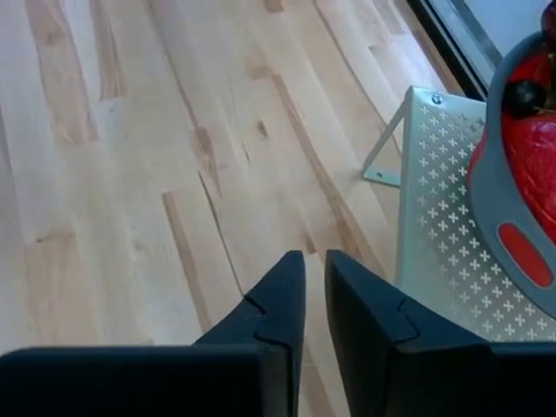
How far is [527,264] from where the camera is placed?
0.174m

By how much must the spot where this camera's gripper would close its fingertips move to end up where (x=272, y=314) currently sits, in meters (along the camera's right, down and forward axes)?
(-0.014, 0.001, -0.041)

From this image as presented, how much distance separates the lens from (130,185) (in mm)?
389

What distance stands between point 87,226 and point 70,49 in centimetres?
22.0

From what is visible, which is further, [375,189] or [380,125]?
[380,125]

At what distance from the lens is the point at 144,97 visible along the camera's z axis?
16.81 inches

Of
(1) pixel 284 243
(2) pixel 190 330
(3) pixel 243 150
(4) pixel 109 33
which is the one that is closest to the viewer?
(2) pixel 190 330

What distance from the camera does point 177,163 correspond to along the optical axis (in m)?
0.404

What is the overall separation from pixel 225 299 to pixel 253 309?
0.301 metres

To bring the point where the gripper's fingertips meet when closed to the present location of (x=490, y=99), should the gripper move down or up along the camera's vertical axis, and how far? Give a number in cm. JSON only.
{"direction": "up", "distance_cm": 7.9}

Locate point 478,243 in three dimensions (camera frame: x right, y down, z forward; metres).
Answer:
(0.143, 0.025, 0.263)

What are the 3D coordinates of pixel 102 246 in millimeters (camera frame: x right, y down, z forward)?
(-167, 36, 364)

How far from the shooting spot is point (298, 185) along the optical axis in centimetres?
41.2

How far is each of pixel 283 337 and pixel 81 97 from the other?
1.447 ft

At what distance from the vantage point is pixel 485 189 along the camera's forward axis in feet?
0.611

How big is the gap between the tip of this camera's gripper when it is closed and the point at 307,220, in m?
0.291

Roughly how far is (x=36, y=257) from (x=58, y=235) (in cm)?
2.7

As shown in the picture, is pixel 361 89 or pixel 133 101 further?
pixel 361 89

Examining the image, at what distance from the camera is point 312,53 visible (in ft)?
1.575

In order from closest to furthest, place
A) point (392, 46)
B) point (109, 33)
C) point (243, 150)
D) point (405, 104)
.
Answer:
point (405, 104), point (243, 150), point (109, 33), point (392, 46)

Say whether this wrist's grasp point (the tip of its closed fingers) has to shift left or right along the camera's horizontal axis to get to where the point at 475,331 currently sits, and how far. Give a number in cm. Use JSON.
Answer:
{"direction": "right", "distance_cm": 11.4}

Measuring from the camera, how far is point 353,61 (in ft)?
1.588

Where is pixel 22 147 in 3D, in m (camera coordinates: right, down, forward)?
(-0.261, -0.062, 0.389)

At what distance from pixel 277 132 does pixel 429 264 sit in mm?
241

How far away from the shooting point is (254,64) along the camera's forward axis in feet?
1.518

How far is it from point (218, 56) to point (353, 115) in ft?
0.590
